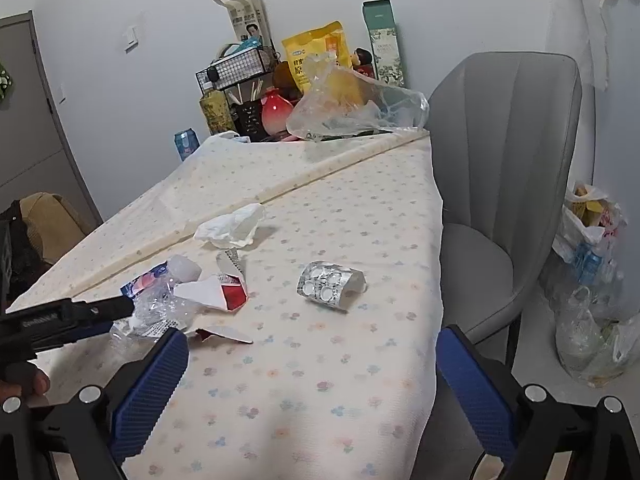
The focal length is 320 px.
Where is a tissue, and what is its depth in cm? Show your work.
Position in the image: (232, 226)
Endpoints: (225, 214), (239, 249)
Apparent span = sqrt((239 - 225)^2 + (249 - 214)^2) = 38 px
Physical span ≈ 4.4 cm
Depth = focal length * physical span / apparent span = 320 * 4.4 / 38 = 37.1 cm
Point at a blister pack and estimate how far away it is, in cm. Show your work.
Position in the image: (329, 284)
Endpoints: (300, 275), (360, 294)
Apparent span = sqrt((360 - 300)^2 + (294 - 275)^2) = 63 px
Physical span ≈ 5.0 cm
Depth = focal length * physical span / apparent span = 320 * 5.0 / 63 = 25.4 cm
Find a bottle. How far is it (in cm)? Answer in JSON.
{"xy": [148, 318], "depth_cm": 26.7}
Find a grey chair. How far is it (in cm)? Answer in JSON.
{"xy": [502, 171], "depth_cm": 64.4}
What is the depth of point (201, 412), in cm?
18.3
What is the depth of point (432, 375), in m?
0.190
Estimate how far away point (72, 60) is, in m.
1.196
